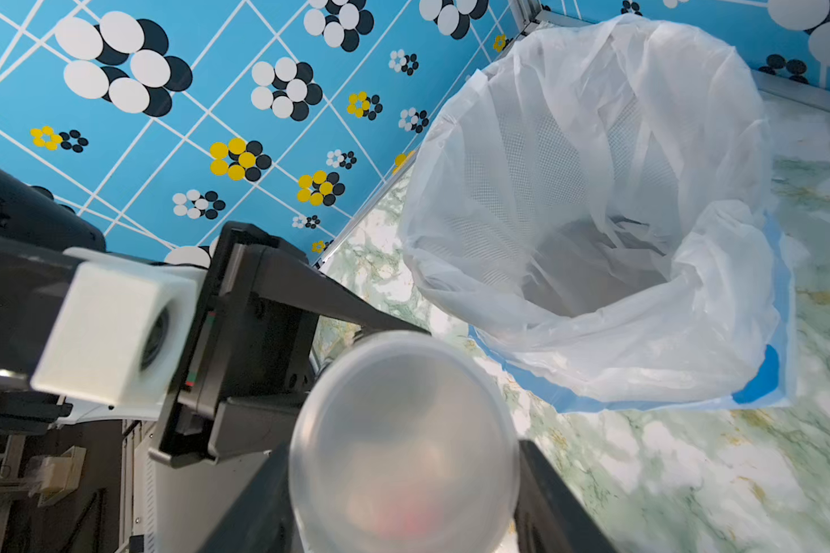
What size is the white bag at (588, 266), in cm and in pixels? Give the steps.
Real size ≈ 25.7 cm
Edges: (578, 28), (594, 397)
Size in the image = √((594 - 578)² + (397 - 28)²) = 369 px
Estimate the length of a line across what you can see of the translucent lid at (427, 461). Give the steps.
Real size ≈ 5.2 cm
Edges: (289, 465), (517, 459)
Size in the image = √((517 - 289)² + (465 - 459)²) = 228 px
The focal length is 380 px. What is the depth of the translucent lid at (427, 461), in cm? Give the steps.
Distance = focal length · real size / size in the image = 380 · 5.2 / 228 = 8.7 cm
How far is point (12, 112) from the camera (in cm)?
49.0
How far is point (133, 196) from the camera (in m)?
0.61
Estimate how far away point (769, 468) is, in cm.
33.6
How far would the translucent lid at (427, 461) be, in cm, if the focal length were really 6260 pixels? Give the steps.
Distance = focal length · real size / size in the image = 6260 · 5.2 / 228 = 142.8 cm
